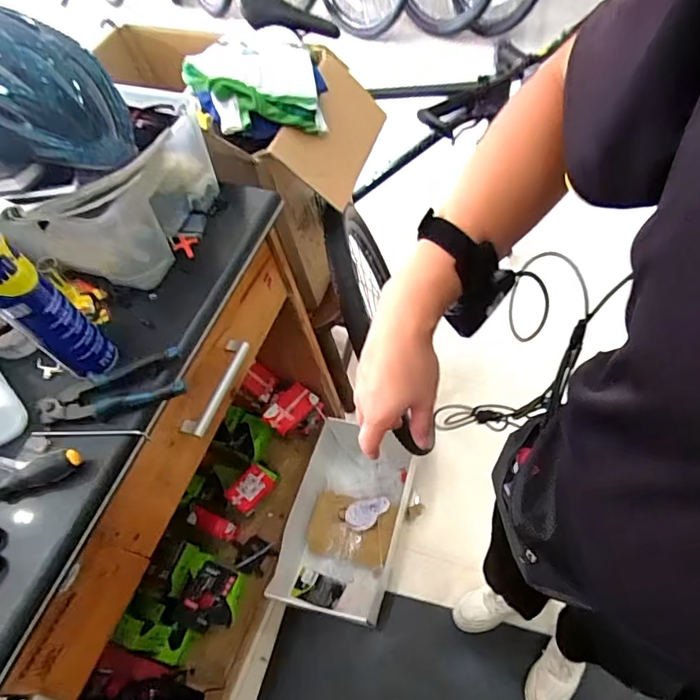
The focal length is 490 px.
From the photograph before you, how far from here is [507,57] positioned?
4.530ft

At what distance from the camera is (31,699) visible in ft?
2.020

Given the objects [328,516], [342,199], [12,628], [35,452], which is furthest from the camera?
[328,516]

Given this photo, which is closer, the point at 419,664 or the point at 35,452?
the point at 35,452

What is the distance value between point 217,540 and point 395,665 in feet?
1.919

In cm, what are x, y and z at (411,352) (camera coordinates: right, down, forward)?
(5.3, 0.4, 41.1)

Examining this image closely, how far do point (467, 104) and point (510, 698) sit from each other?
4.946 ft

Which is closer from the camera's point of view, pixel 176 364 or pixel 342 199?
pixel 176 364

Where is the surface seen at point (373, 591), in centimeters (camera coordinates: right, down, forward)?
(6.4, 66.6, 126.4)

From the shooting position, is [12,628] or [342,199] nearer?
[12,628]

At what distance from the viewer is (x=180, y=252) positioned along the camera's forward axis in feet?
2.794

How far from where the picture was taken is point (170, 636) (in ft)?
3.825

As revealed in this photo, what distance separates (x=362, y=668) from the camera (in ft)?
3.942

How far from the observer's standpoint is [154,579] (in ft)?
3.724

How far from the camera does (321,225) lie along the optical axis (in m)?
1.299

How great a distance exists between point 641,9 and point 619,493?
271 mm

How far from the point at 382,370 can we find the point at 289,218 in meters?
0.809

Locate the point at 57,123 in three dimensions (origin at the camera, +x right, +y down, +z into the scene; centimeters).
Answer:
(-34.3, -26.1, 70.9)

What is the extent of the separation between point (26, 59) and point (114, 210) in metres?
0.180

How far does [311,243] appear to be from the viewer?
4.193 feet

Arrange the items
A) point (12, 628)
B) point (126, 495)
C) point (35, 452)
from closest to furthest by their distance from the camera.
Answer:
point (12, 628) < point (35, 452) < point (126, 495)

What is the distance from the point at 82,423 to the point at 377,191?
52.89 inches

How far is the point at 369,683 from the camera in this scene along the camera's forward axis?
3.874ft
